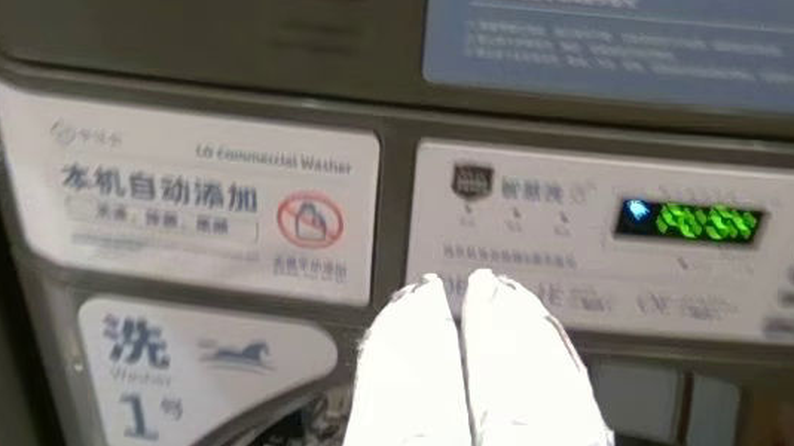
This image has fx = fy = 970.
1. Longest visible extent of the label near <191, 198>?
7.4 inches
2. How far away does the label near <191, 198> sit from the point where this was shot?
19.0 inches
